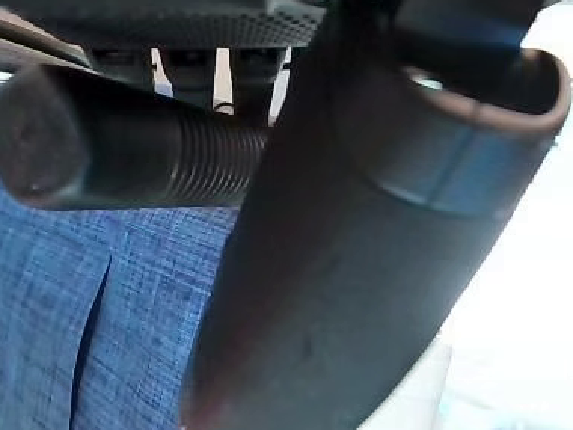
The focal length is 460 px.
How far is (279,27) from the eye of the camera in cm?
7.8

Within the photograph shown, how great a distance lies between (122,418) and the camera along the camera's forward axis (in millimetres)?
268

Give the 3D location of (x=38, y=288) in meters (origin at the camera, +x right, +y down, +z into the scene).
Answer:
(-0.176, 0.053, 0.308)

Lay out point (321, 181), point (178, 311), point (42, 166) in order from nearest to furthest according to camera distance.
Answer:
1. point (321, 181)
2. point (42, 166)
3. point (178, 311)

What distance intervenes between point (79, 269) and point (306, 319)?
27.4 centimetres

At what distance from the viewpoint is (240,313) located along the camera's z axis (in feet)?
0.20

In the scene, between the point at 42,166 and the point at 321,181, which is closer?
the point at 321,181

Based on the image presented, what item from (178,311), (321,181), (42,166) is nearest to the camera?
(321,181)

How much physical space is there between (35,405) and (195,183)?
0.942 ft

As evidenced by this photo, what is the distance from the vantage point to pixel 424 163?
48 millimetres

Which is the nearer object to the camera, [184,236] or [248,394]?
[248,394]

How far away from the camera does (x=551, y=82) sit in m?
0.05

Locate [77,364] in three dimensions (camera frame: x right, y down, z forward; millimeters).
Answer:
(-136, 97, 286)

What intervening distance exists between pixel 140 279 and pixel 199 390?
0.21 meters

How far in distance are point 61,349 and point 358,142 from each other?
307 mm

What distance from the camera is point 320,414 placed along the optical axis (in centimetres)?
6.5

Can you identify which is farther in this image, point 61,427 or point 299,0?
point 61,427

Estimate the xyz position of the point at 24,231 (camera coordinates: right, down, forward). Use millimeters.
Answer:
(-196, 13, 322)

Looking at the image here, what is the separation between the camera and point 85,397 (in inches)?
11.15

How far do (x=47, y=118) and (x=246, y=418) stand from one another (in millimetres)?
60

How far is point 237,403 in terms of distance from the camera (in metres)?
0.06

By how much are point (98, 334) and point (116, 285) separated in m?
0.03

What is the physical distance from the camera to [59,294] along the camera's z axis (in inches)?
11.74
